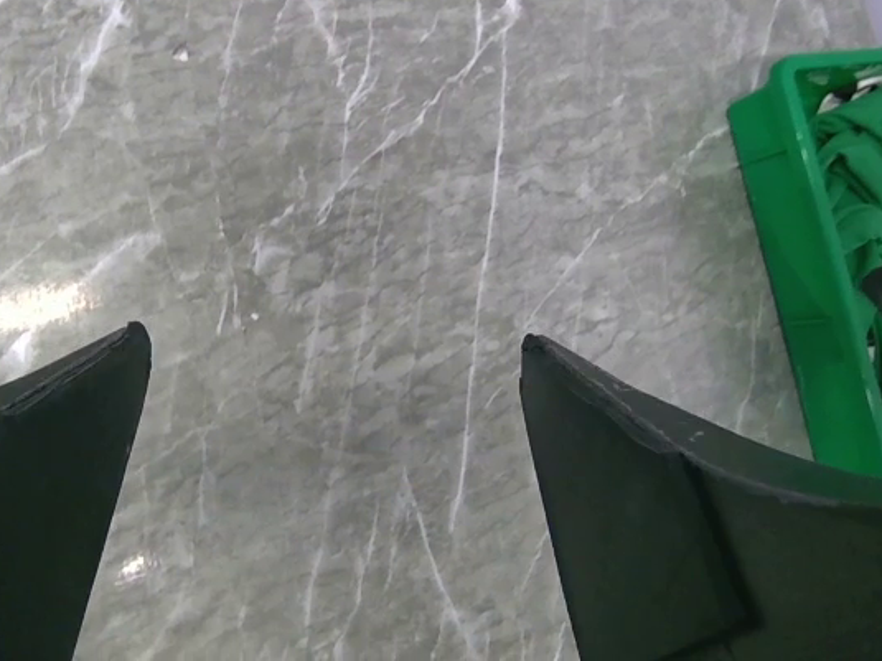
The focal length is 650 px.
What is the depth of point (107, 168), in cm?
35.5
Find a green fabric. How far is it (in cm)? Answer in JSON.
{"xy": [849, 132], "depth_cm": 47.5}
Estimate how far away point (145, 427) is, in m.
0.343
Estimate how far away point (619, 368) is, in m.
0.438
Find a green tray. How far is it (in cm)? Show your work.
Pixel: (843, 396)
Edges: (807, 55), (807, 426)
Span in pixels = 426 - 55 = 371 px
Real span ≈ 27.0 cm
Depth = focal length · real span / span in pixels = 650 · 27.0 / 371 = 47.3 cm
